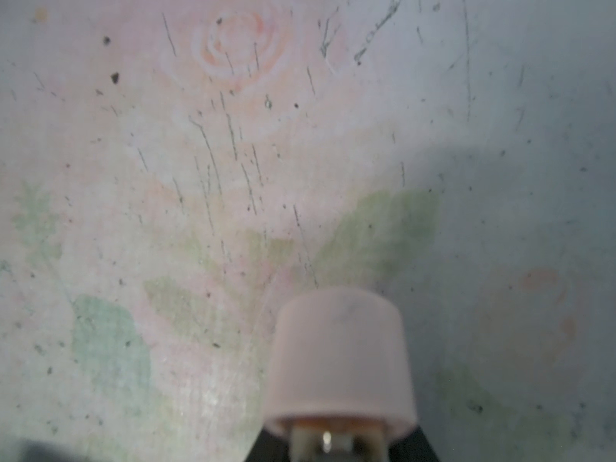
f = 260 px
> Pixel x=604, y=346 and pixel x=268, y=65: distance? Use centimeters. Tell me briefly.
The direct distance between pixel x=604, y=346 and pixel x=268, y=65 works out to 15.9 centimeters.
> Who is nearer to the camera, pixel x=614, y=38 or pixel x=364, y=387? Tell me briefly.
Looking at pixel x=614, y=38 and pixel x=364, y=387, what sits nearer the lens is pixel x=364, y=387.
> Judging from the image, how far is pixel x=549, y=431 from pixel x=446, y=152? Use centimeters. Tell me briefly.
The estimated distance from pixel x=446, y=152 to pixel x=549, y=431 is 10.2 centimeters.
